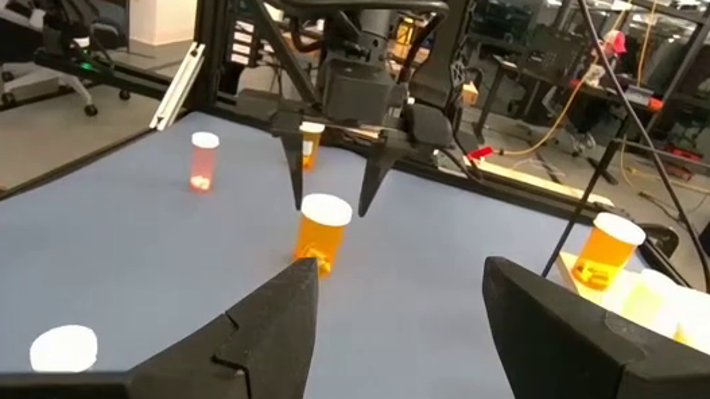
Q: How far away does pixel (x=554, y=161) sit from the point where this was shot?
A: 3.64 metres
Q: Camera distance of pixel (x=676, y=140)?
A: 3.88 metres
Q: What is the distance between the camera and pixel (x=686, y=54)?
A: 3.54 metres
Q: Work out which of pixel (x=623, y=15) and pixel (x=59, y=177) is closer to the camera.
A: Pixel (x=59, y=177)
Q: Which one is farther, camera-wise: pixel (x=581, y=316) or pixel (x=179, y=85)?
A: Pixel (x=179, y=85)
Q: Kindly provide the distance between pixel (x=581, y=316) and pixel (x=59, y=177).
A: 0.51 metres
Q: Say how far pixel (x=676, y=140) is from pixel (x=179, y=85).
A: 4.56 metres
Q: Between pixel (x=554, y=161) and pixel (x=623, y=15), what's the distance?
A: 1.25 metres
